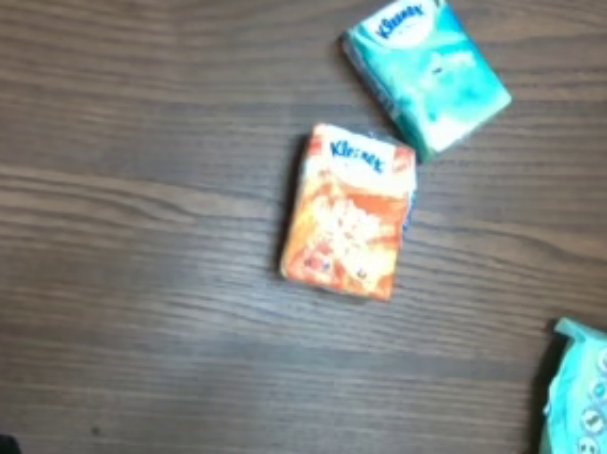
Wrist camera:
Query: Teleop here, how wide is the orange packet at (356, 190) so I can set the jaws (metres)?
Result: 0.053 m
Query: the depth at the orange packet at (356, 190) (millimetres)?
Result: 319 mm
